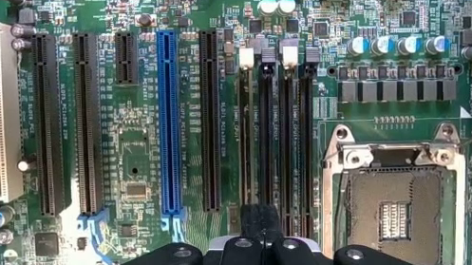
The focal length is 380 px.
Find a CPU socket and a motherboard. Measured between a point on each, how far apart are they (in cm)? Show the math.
CPU socket: pixel (396, 212), depth: about 19.8 cm
Motherboard: pixel (136, 164), depth: about 19.5 cm
Offset across the image: about 14.0 cm
Depth offset = 19.8 - 19.5 = 0.3 cm
Total distance = sqrt(offset across the image^2 + depth offset^2) = sqrt(14.0^2 + 0.3^2) = 14.0 cm
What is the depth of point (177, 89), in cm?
19.0
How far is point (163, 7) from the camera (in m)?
0.19
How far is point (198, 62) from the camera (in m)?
0.19
